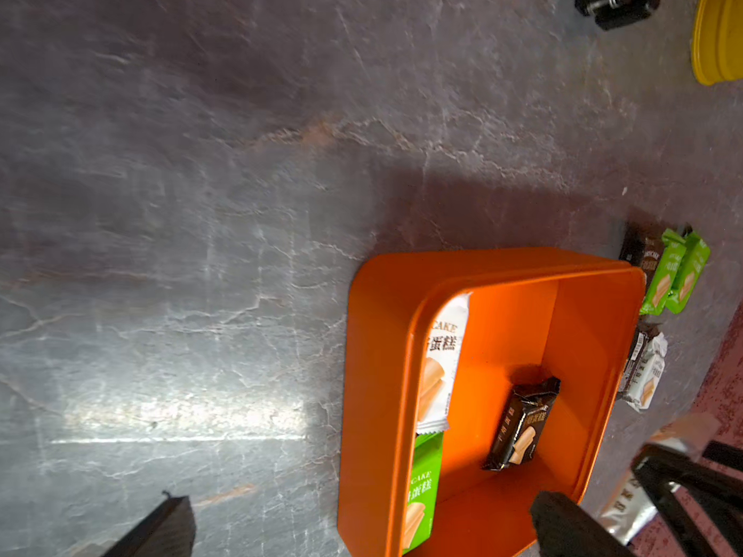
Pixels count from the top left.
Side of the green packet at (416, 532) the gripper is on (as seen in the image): left
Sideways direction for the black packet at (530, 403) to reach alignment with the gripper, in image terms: left.
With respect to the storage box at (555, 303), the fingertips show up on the left side of the frame.
